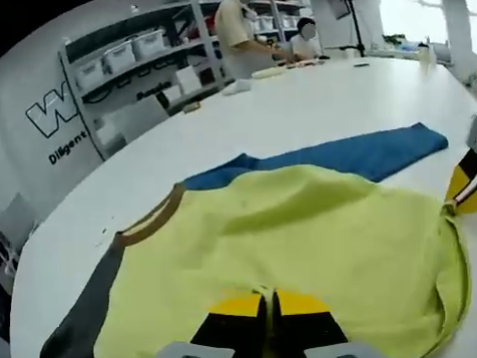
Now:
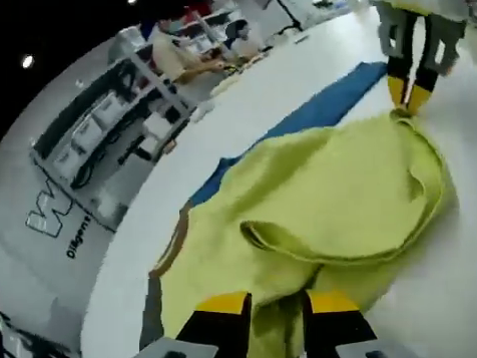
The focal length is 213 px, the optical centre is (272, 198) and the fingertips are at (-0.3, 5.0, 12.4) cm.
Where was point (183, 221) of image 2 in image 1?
[175, 198]
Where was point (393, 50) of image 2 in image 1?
out of view
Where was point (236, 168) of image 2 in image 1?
[258, 176]
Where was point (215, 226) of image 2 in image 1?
[209, 224]
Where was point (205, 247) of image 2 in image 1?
[189, 241]
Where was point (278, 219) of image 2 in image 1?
[279, 256]
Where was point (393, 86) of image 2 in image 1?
[456, 179]
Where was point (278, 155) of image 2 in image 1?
[311, 188]
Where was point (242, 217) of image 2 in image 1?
[243, 233]
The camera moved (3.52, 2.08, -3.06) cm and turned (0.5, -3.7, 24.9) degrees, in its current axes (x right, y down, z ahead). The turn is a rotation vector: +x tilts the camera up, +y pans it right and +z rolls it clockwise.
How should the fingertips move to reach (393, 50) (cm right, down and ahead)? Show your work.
Match in image 1: out of view, so can't triangulate
Estimated depth ≈ 14.0 cm
Right of the camera ≈ 11.4 cm
Down from the camera ≈ -14.0 cm
Offset = (right, down, depth) - fingertips = (11.4, -14.0, 14.0) - (-0.3, 5.0, 12.4) = (11.7, -19.0, 1.6) cm
Between the fingers? no
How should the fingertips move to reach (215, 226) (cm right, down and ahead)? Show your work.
Match in image 1: (209, 224)
Lens distortion: small
Corrected for the turn = (209, 224) rotated by (-0.5, 3.7, -24.9) degrees = (240, 246)
Shift in x = 240 - 215 = 25 px
Pixels from centre = 240 - 272 = -32 px
Depth = (focal length · move right - pixels from centre · move ahead) / shift = (213 · 3.52 - (-32) · (-3.06)) / 25 = (749.76 - 97.92) / 25 = 651.84 / 25 = 26.1 cm
Right of the camera = (x - centre x) · depth / focal length = (215 - 272) · 26.1 / 213 = -7.0 cm
Down from the camera = (y - centre y) · depth / focal length = (226 - 198) · 26.1 / 213 = 3.4 cm
Offset = (right, down, depth) - fingertips = (-7.0, 3.4, 26.1) - (-0.3, 5.0, 12.4) = (-6.7, -1.6, 13.7) cm
Between the fingers? no
